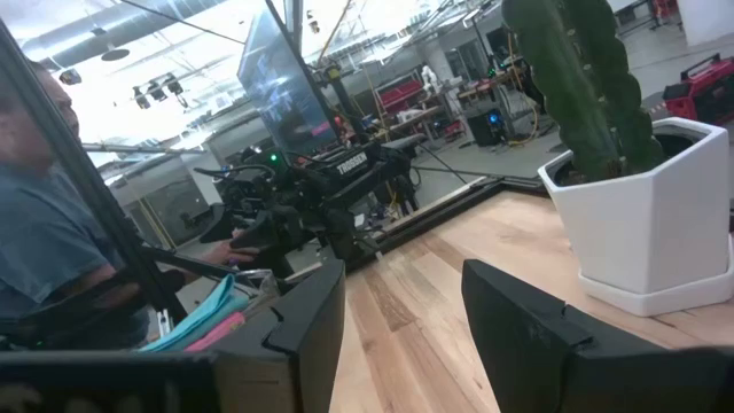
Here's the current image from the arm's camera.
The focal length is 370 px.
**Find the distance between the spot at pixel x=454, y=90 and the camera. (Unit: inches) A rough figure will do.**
192 in

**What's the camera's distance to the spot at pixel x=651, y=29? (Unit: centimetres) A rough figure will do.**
442 cm

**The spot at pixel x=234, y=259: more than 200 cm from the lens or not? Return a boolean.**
false

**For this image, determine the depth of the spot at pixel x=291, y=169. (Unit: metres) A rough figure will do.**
0.70 m

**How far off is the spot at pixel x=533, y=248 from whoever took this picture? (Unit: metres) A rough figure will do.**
0.53 m

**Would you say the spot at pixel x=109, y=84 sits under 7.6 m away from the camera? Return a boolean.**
true

